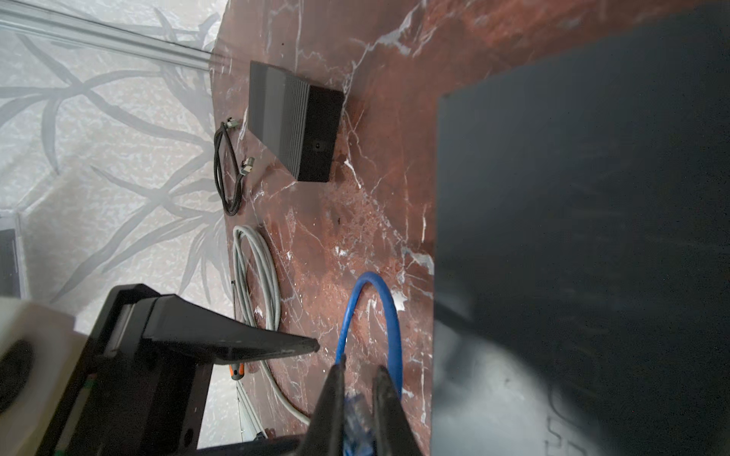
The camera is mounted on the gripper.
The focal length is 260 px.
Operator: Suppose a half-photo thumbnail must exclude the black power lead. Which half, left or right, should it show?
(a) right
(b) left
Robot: a
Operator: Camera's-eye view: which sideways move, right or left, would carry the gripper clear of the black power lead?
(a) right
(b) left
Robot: a
